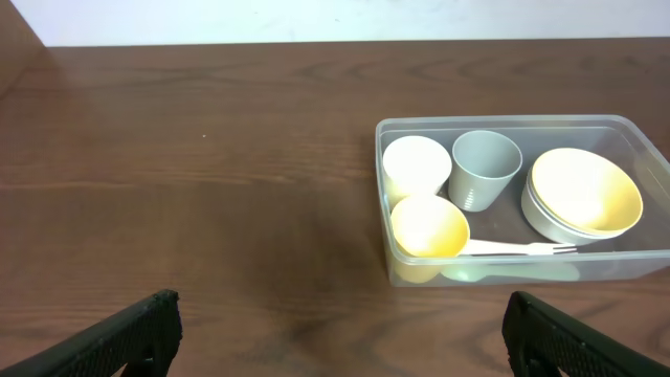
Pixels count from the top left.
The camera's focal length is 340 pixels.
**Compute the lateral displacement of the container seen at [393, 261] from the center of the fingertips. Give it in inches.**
The off-center distance of the container seen at [393, 261] from the gripper centerline is 2.1 in right.

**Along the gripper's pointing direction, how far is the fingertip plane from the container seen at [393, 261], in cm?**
Moving straight along its axis, the tool tip reaches the level of the container seen at [393, 261] after 19.2 cm.

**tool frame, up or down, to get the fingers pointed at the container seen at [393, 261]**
To aim directly at the container seen at [393, 261], the end effector must shift, in its own frame, down.

